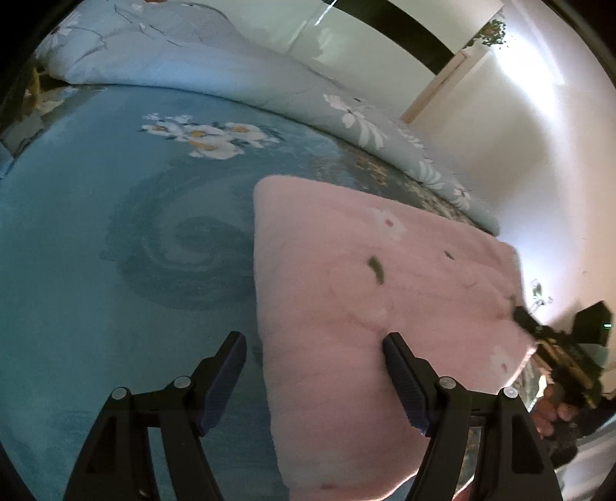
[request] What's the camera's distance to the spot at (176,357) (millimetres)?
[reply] 132
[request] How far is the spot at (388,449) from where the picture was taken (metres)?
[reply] 0.080
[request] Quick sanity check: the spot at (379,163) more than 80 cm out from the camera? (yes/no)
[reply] no
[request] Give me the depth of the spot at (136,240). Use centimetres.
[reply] 15.8
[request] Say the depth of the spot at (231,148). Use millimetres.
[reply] 288
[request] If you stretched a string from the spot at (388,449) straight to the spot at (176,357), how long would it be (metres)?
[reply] 0.137
